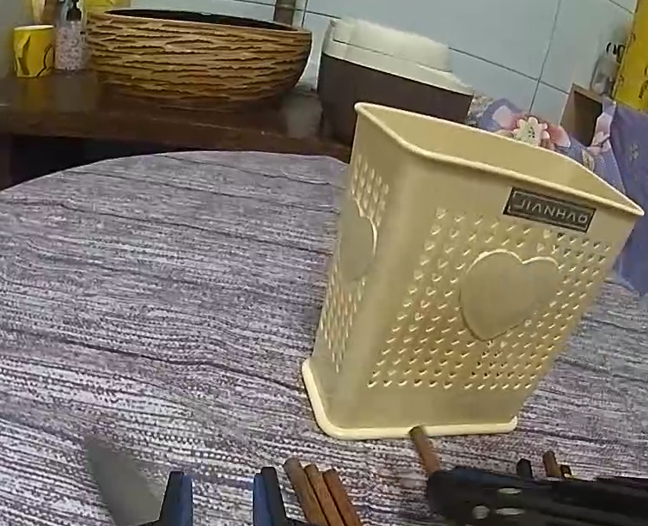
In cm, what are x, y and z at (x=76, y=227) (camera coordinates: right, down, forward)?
(-19.5, -3.3, 38.9)

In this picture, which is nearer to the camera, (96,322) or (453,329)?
(453,329)

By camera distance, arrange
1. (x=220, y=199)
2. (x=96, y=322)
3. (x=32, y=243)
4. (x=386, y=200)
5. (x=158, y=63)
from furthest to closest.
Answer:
1. (x=158, y=63)
2. (x=220, y=199)
3. (x=32, y=243)
4. (x=96, y=322)
5. (x=386, y=200)

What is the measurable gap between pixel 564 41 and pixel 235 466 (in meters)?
1.330

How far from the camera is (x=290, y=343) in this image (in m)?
0.324

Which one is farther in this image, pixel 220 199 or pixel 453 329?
pixel 220 199

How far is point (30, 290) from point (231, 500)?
7.85 inches

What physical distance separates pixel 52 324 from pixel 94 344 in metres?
0.033

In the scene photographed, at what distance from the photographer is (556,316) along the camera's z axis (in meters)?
0.258

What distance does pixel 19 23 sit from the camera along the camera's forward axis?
88.6 centimetres

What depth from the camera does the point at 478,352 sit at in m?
0.256

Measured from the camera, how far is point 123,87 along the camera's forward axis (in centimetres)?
75.8

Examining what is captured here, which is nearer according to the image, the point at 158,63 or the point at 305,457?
the point at 305,457

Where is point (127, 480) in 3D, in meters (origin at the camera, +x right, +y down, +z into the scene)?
(-0.085, 0.095, 0.207)

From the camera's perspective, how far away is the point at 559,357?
0.392 metres

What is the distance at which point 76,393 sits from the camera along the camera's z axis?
241 mm

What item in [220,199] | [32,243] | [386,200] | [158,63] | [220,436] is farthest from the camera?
[158,63]

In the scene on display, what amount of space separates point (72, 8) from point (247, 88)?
52.6 cm

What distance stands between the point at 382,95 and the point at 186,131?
0.279 meters

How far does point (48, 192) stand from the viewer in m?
0.433

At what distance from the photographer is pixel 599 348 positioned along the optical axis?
425 millimetres

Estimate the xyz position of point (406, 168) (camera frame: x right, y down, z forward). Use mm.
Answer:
(31, -36, 196)

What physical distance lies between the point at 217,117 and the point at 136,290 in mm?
497
